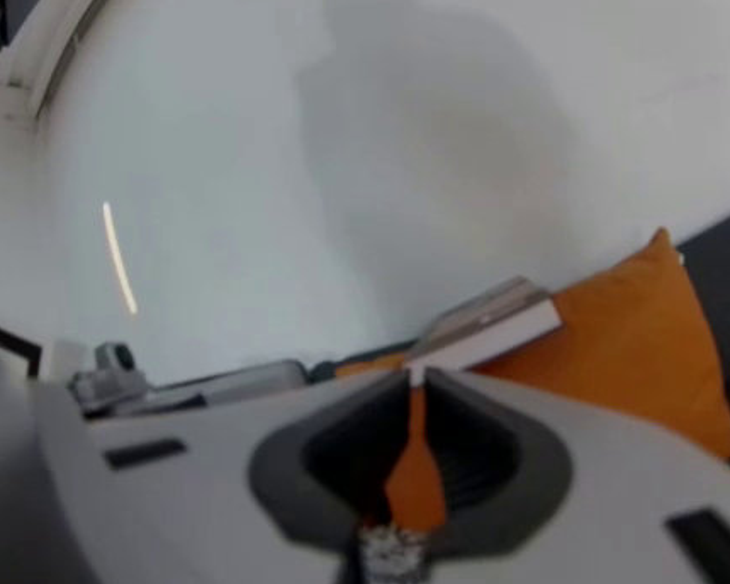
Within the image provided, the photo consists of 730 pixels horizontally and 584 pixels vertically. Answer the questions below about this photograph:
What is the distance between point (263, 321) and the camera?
0.624 metres

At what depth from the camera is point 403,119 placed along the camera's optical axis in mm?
388

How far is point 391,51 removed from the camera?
0.351 metres

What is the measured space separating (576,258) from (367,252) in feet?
1.299

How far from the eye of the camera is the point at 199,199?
592 millimetres

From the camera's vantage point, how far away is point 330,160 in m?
0.454

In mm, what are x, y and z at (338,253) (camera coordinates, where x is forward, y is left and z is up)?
(506, 53, 75)

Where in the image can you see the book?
(493, 320)

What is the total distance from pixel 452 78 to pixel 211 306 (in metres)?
0.784

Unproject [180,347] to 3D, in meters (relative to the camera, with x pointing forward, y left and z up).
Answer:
(0.800, 0.619, -0.199)

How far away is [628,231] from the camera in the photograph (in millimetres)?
315

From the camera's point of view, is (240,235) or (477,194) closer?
(477,194)

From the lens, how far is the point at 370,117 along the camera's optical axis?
1.327 feet

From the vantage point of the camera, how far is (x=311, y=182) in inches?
18.87

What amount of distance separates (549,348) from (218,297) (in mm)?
725

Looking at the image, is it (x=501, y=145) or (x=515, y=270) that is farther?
(x=515, y=270)

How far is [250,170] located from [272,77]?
0.214 meters

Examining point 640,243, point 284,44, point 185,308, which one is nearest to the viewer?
point 640,243
